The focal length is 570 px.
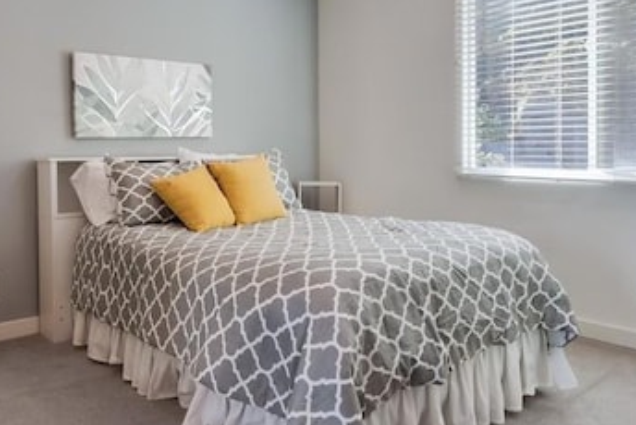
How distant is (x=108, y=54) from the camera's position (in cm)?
332

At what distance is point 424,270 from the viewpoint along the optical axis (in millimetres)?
2088

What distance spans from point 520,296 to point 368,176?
2.08 m

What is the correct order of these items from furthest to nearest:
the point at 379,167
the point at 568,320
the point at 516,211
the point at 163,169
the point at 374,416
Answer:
the point at 379,167, the point at 516,211, the point at 163,169, the point at 568,320, the point at 374,416

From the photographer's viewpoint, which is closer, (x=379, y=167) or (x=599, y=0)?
(x=599, y=0)

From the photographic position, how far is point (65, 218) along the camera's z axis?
120 inches

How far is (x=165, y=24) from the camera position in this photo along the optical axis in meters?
3.60

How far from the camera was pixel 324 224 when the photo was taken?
9.49 feet

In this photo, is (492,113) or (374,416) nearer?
(374,416)

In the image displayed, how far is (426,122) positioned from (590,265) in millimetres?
1321

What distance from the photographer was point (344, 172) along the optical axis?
15.0 ft

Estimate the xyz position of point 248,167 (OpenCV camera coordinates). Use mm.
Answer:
(-401, -261, 3172)

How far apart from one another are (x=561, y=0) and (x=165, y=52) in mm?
2408

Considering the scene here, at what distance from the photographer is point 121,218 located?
289cm

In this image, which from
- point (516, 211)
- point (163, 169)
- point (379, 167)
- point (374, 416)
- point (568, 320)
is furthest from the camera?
point (379, 167)

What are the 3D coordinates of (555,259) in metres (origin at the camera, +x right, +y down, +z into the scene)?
(1.34, 0.25, 3.52)

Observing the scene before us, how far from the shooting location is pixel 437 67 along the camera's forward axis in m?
3.88

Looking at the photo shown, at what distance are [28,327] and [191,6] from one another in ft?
7.60

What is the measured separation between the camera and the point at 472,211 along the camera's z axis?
12.6 feet

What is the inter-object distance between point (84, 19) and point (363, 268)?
243cm

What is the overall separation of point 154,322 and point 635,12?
2.83m

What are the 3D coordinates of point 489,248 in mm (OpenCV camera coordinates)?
(673, 134, 2414)

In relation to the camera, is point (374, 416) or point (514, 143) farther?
point (514, 143)
